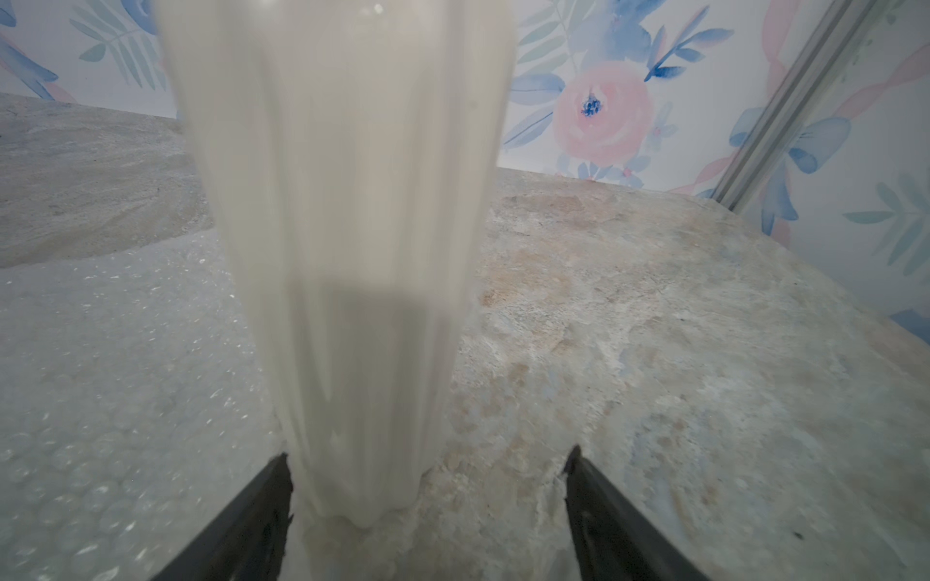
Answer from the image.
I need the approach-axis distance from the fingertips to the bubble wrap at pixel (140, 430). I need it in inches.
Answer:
Along the tool axis, the bubble wrap at pixel (140, 430) sits beyond the tool tip by 1.4 inches.
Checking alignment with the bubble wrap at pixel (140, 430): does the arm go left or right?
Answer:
For alignment with the bubble wrap at pixel (140, 430), the direction of travel is left.
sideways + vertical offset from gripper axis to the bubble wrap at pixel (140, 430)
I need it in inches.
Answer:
The sideways and vertical offset from the gripper's axis to the bubble wrap at pixel (140, 430) is 5.2 inches to the left and 1.0 inches down.
